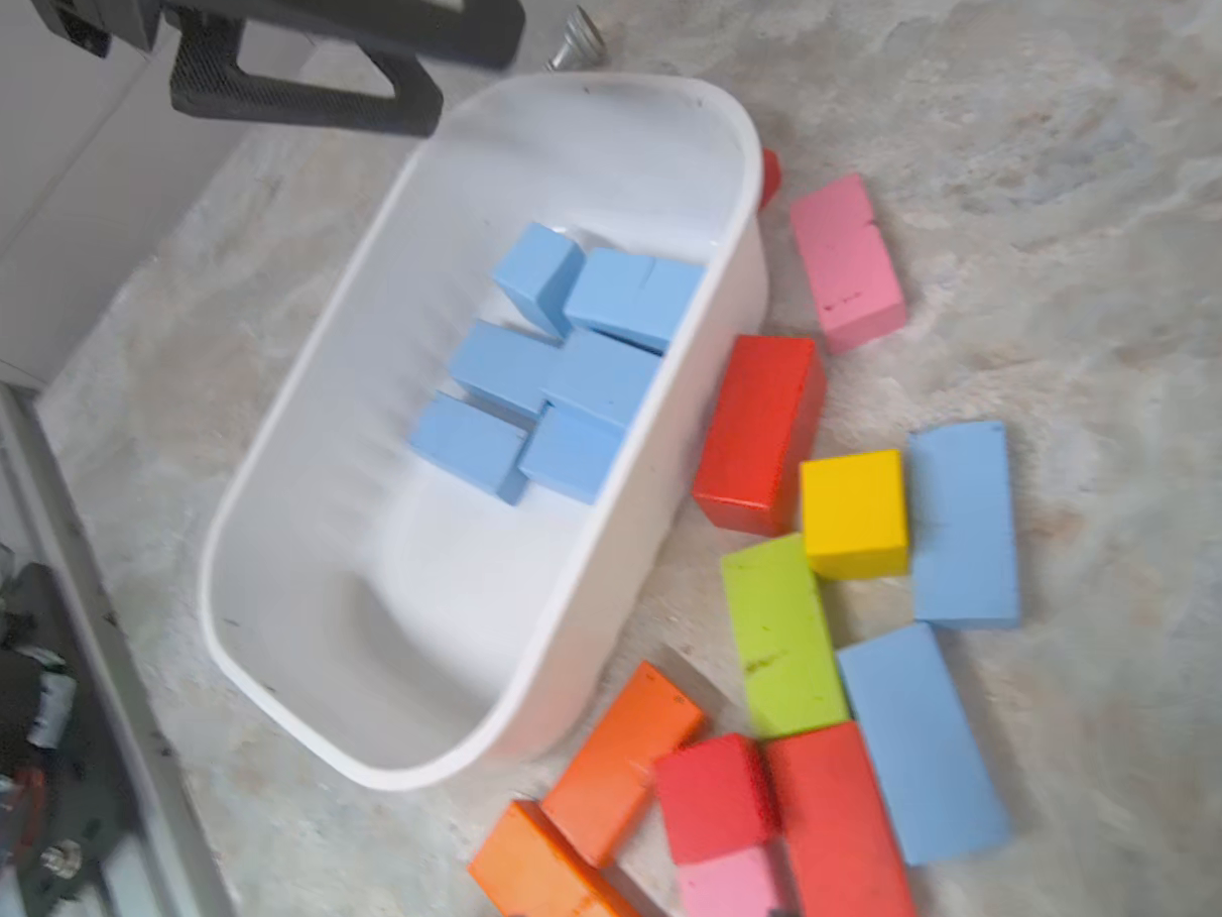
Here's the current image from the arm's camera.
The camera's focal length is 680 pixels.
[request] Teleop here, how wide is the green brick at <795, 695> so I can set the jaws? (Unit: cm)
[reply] Roughly 2.9 cm
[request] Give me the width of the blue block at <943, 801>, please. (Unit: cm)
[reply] Roughly 2.9 cm
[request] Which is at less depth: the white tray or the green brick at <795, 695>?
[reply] The green brick
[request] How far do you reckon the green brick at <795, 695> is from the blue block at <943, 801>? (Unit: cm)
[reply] Roughly 5.0 cm
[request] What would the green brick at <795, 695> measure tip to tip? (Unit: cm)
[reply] Roughly 5.9 cm
